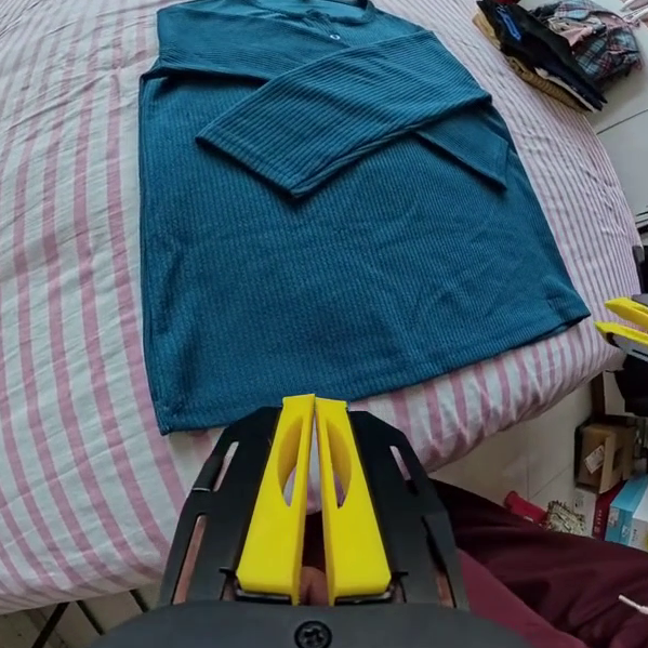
From where this photo was taken, how far away is the spot at (x=393, y=289)?
12.6 inches.

Are the camera and the spot at (x=458, y=278) separated by more than 6 inches?
Yep.

Checking: how far is the spot at (x=526, y=331) from my camera right now?
14.3 inches.

Between the spot at (x=180, y=490) and the spot at (x=540, y=267), which is at greater depth?
The spot at (x=540, y=267).

